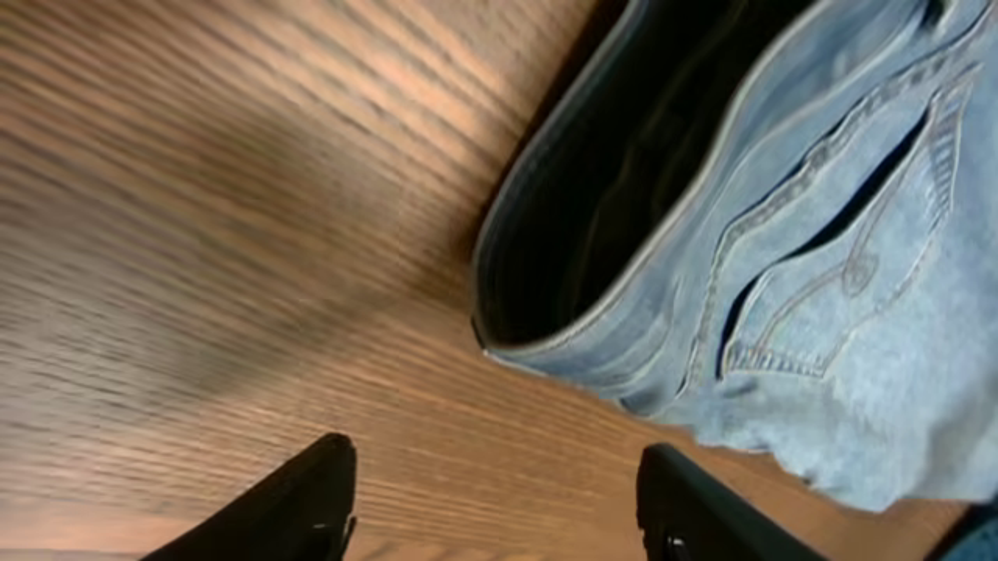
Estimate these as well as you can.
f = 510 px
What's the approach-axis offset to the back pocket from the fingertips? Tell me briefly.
136 mm more.
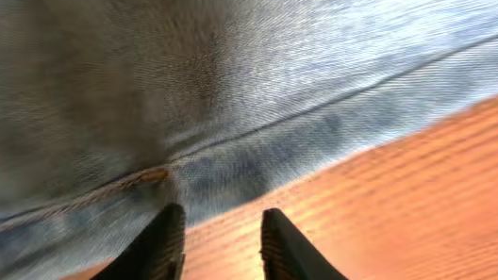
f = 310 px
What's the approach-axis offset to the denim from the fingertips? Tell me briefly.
14 mm more.
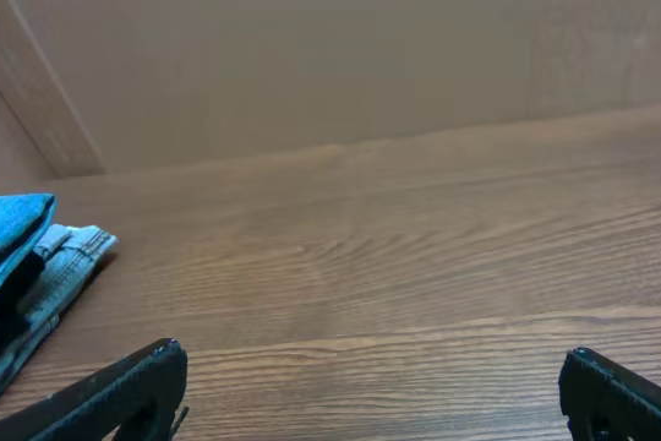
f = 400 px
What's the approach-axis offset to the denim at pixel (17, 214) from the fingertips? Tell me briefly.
220 mm more.
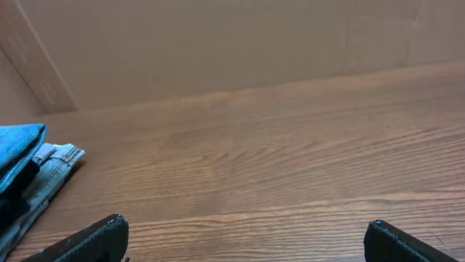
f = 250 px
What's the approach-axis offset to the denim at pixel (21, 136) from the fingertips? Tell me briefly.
221 mm more.
